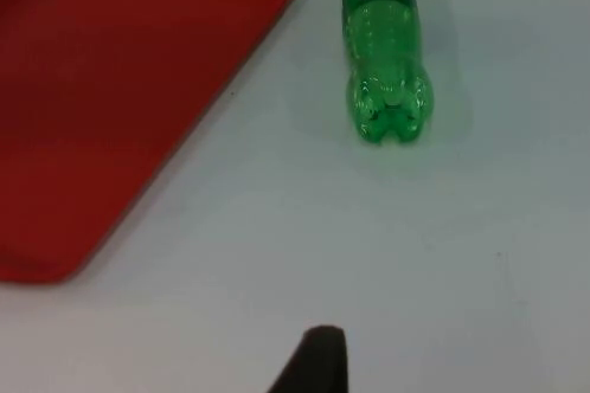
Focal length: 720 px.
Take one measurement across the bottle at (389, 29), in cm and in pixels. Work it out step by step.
Actual span ≈ 5.6 cm
Opposite edges: (344, 32), (420, 27)
Apparent span = √((420 − 344)² + (32 − 27)²) = 76 px
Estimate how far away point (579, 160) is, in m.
0.50
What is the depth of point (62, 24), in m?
0.61
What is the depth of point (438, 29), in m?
0.59
